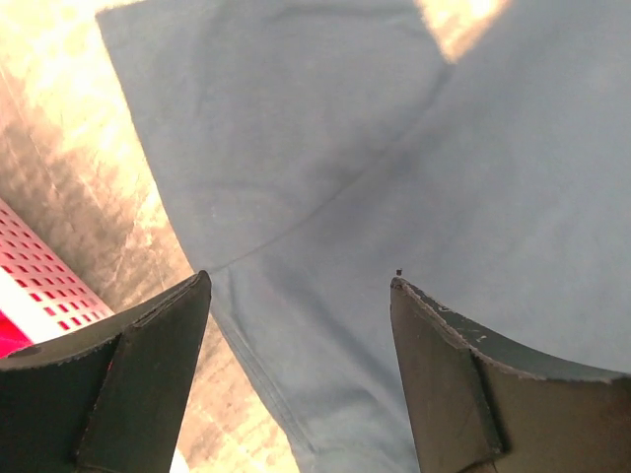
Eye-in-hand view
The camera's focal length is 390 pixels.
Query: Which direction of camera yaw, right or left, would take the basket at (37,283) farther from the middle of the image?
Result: Right
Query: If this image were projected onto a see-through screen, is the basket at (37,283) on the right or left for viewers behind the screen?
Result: Right
